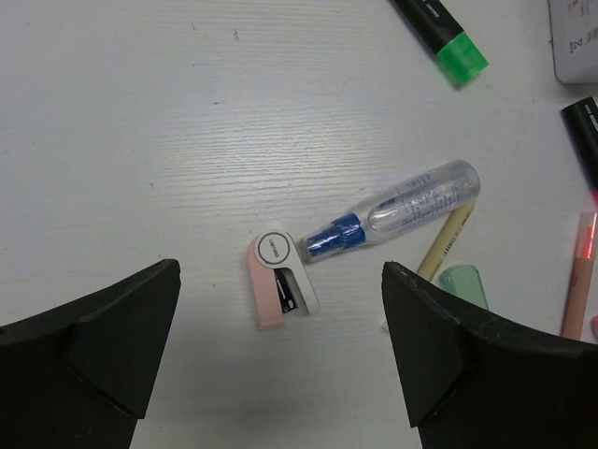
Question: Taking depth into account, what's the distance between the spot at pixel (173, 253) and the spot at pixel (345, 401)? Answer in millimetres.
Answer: roughly 164 millimetres

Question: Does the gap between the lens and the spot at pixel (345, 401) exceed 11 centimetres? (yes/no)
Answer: yes

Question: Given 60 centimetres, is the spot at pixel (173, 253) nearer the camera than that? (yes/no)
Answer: yes

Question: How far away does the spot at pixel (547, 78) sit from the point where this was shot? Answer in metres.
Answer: roughly 0.296 metres

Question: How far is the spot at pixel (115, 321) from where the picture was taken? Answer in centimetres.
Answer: roughly 9.8 centimetres

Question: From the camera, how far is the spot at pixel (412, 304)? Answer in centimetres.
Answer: roughly 10.9 centimetres

